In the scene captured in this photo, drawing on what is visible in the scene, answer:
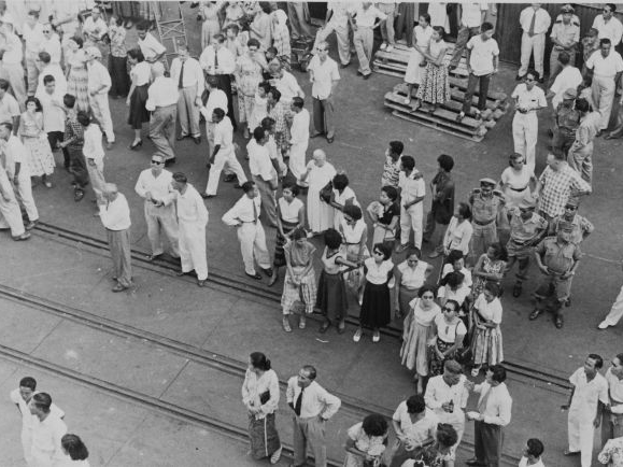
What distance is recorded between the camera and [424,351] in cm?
1232

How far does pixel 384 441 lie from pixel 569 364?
3580 mm

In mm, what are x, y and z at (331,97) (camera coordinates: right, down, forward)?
(331, -2205, 16841)

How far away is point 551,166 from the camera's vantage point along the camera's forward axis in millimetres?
13928

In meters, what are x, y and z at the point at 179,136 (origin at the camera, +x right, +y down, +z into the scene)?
(-2.19, -1.61, 17.26)

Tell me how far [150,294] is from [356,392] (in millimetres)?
3370

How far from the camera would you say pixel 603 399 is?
11.3 meters

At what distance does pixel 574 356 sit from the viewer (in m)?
13.2

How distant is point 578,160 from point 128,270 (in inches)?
263

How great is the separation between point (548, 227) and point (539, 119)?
4.03m

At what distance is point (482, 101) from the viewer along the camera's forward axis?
17061 mm

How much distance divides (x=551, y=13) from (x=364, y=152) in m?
4.29

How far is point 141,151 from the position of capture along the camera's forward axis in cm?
1697

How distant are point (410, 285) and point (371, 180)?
3635 millimetres

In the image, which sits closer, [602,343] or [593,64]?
[602,343]

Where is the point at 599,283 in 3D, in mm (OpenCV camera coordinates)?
(3968, 689, 14243)

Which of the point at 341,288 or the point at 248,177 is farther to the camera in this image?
the point at 248,177

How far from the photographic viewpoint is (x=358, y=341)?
13.5 meters

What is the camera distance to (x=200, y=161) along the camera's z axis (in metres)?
16.7

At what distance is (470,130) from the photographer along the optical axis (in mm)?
17034

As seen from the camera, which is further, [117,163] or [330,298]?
[117,163]
